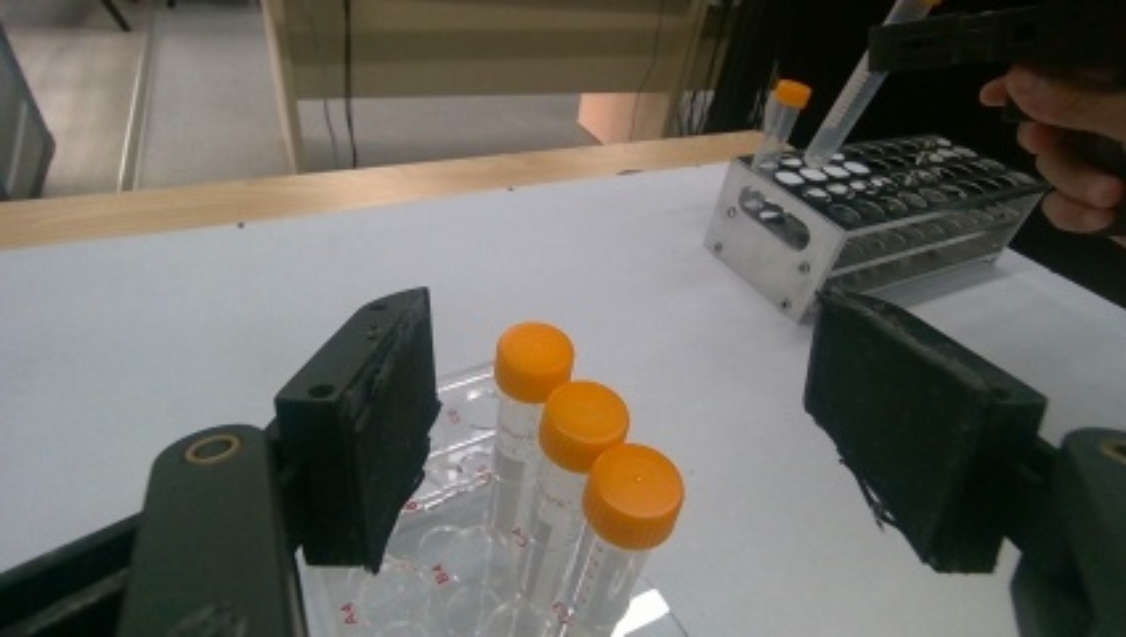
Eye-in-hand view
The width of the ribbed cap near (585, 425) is 2.3 centimeters.
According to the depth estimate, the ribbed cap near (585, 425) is 13.4 centimeters from the camera.
